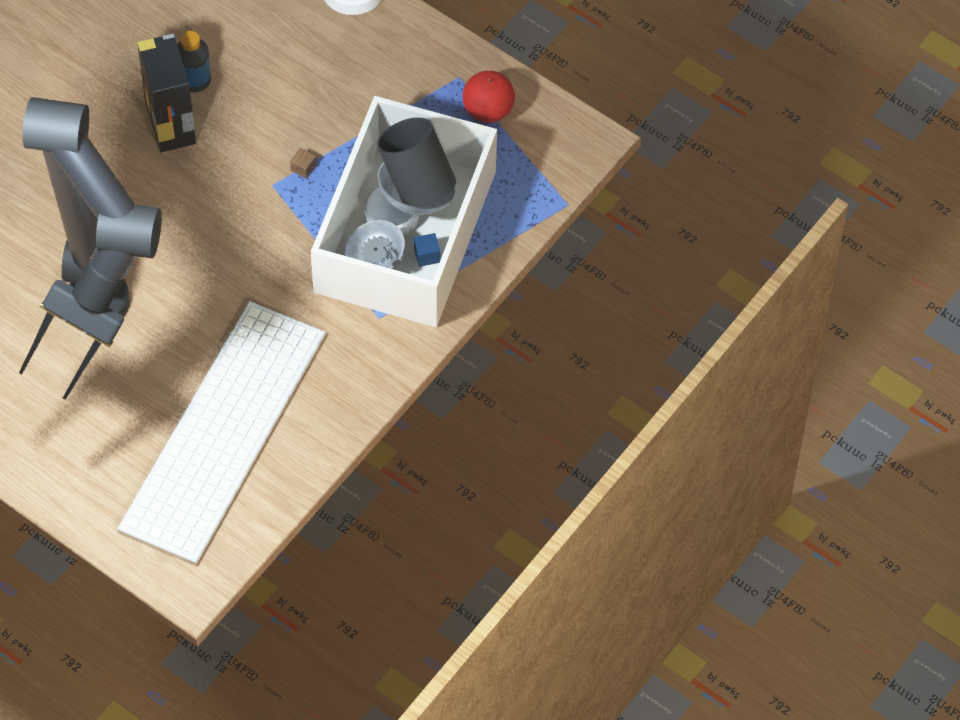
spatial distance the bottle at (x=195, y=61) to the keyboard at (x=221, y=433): 0.64 m
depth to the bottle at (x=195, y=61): 5.33 m
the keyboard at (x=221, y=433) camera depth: 5.07 m
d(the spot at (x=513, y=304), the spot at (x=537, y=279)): 0.07 m
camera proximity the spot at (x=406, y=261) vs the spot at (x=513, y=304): the spot at (x=406, y=261)
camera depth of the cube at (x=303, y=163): 5.30 m
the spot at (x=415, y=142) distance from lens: 5.21 m
